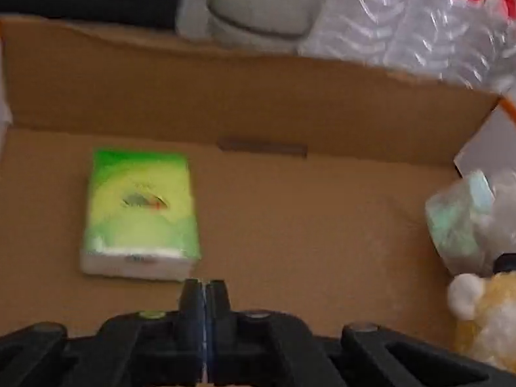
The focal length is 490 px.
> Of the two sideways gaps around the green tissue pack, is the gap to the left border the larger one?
No.
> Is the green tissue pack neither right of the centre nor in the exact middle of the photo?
Yes.
